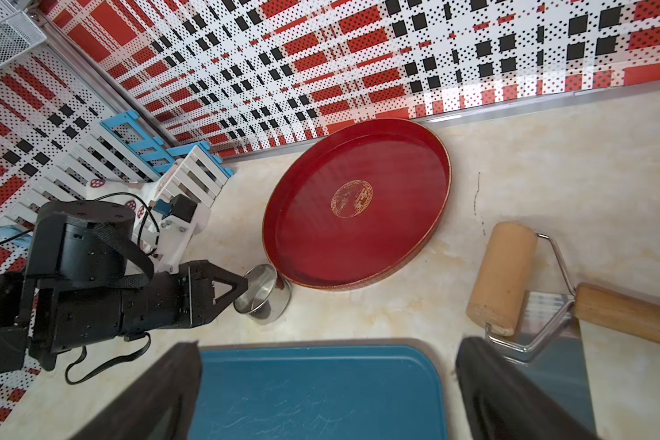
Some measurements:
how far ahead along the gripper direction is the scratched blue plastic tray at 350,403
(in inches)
4.5 in
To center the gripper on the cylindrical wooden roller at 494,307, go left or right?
right
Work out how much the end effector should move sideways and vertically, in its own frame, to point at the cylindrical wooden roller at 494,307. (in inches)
right by 5.8 in; down by 4.4 in
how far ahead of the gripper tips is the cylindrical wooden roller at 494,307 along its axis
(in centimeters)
13.0 cm
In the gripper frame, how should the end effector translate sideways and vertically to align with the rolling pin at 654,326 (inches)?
right by 9.5 in; down by 3.6 in
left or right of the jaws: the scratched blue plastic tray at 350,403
right
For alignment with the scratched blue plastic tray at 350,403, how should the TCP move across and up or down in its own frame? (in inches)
right by 0.9 in; down by 8.6 in
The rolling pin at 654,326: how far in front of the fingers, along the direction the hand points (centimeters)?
9.3 cm
